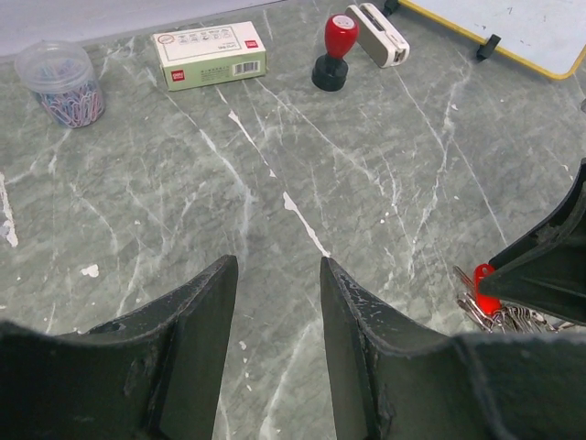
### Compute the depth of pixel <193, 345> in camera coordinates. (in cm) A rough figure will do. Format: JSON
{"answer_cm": 9}

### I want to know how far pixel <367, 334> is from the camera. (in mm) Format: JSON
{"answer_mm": 80}

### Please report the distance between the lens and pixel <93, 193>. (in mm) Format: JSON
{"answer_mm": 319}

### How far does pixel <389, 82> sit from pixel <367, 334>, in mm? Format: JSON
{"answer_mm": 434}

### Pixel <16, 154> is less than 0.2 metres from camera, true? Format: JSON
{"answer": false}

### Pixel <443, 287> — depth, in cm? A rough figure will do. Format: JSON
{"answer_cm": 32}

